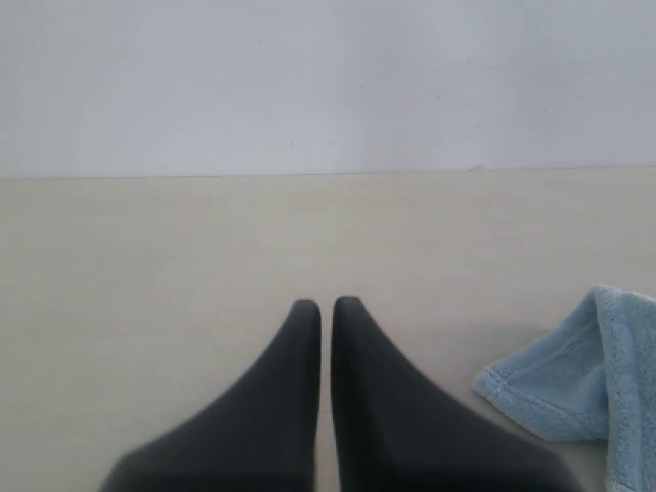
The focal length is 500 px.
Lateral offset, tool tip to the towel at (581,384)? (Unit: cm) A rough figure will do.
Right: 18 cm.
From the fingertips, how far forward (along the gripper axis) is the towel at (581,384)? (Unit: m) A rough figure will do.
About 0.21 m.
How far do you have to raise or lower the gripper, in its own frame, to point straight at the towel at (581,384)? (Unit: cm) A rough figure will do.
Down: 17 cm.
